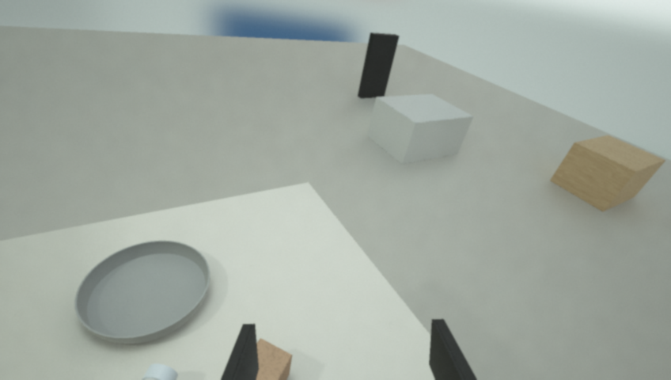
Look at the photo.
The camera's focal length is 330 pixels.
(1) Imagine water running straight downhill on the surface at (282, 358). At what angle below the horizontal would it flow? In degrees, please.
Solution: 0
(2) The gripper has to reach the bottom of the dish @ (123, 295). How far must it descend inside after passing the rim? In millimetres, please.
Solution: 20
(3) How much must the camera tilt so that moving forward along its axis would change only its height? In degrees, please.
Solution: 55
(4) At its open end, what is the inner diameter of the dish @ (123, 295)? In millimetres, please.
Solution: 144
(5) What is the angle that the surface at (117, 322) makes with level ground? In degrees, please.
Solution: 0
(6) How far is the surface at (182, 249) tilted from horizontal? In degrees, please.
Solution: 76
